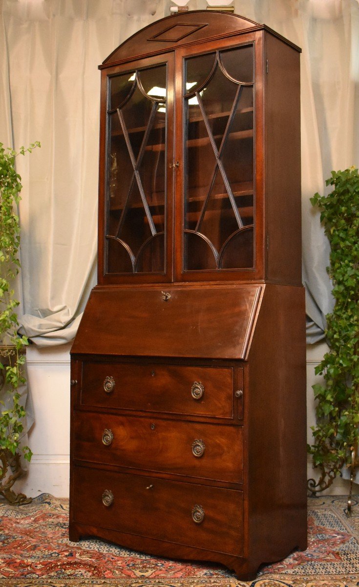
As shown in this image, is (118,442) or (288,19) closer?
(118,442)

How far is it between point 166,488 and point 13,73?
2.37 m

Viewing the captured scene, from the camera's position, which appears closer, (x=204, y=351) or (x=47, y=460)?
(x=204, y=351)

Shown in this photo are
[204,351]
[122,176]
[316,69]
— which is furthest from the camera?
[316,69]

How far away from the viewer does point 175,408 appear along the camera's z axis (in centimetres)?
225

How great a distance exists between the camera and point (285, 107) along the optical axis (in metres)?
2.43

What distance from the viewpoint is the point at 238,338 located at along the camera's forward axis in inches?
83.4

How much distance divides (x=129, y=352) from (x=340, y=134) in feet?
5.38

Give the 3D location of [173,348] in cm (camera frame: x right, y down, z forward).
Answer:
(-2, 21, 225)

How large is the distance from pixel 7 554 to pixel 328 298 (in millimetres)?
1876

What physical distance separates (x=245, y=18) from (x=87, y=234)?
55.7 inches

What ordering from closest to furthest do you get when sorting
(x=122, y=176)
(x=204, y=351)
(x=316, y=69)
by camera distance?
(x=204, y=351)
(x=122, y=176)
(x=316, y=69)

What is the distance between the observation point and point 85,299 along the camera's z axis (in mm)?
3240

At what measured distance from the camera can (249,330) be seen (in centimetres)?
212

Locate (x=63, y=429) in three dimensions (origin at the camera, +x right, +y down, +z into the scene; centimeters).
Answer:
(-62, 73, 322)

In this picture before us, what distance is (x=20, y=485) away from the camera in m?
3.19

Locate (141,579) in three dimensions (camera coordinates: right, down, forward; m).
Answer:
(-0.13, 1.01, 2.11)

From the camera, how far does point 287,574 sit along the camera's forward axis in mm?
2148

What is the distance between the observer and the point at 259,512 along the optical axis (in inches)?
83.2

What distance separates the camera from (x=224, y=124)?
2.35m

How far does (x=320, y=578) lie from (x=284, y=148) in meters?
1.62

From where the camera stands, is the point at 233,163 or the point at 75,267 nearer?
the point at 233,163

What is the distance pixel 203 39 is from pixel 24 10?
55.6 inches
